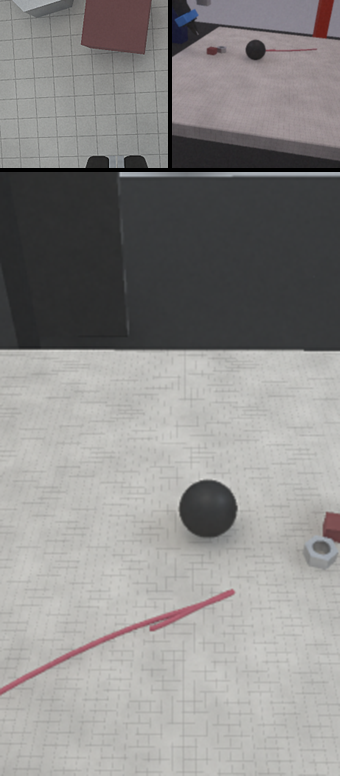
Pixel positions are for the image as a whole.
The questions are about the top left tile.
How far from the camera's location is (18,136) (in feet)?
0.56

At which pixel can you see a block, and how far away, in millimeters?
[116,18], 136 millimeters

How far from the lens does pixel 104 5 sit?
5.38 inches

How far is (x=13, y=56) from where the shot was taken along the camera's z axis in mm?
168

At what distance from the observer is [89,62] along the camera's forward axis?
160mm

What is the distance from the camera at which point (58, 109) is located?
16.4cm
